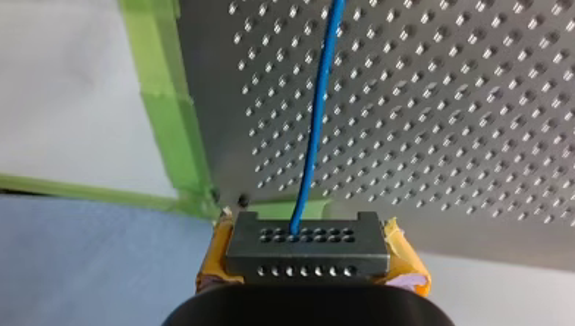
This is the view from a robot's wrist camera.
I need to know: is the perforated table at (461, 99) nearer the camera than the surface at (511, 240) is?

Yes

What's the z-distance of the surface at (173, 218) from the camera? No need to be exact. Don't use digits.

Forty-nine centimetres

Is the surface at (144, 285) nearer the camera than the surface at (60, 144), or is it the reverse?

The surface at (60, 144)

